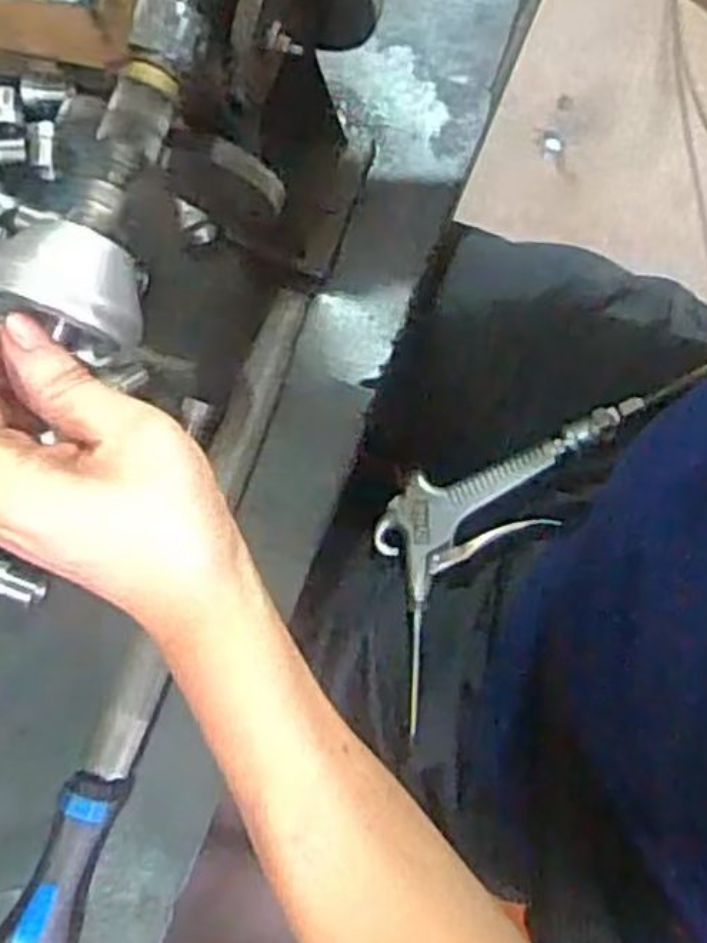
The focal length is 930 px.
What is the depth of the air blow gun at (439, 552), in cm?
56.1
